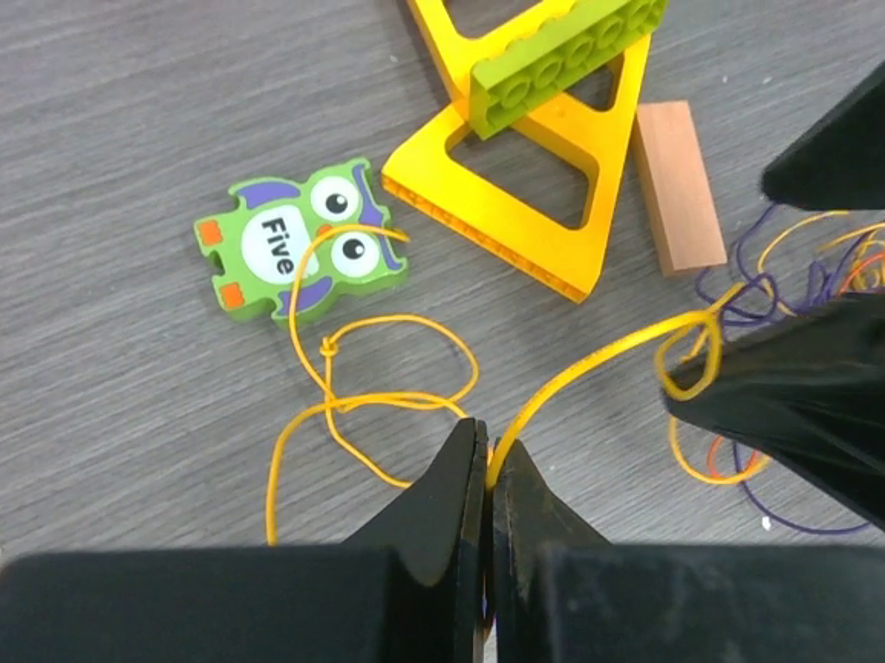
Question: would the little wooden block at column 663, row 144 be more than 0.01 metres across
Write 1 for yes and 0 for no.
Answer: 1

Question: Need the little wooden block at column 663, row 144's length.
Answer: ~0.076 metres.

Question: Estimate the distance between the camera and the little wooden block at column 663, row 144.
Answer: ~0.285 metres.

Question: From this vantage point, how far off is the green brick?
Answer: ~0.251 metres.

